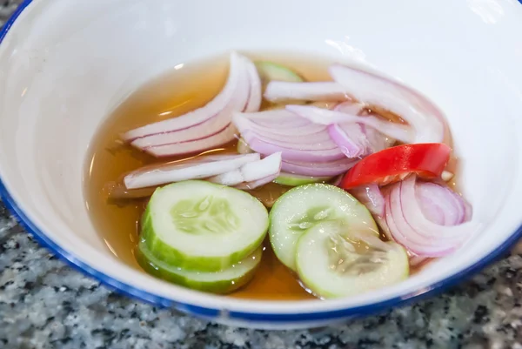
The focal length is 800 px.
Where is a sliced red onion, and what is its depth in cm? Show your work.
Location: (186, 171)
Edges: (123, 181), (259, 157)
Size in pixels = √((259 − 123)² + (181 − 157)²) = 138 px
True size ≈ 4.4 cm
Depth = focal length × true size / size in pixels = 800 × 4.4 / 138 = 25.5 cm
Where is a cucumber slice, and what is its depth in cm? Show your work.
Location: (203, 225)
Edges: (142, 225), (267, 225)
Size in pixels = 267 − 142 = 125 px
True size ≈ 3.5 cm
Depth = focal length × true size / size in pixels = 800 × 3.5 / 125 = 22.4 cm
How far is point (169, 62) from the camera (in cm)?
30.6
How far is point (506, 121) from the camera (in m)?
0.248
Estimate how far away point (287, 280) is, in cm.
23.2
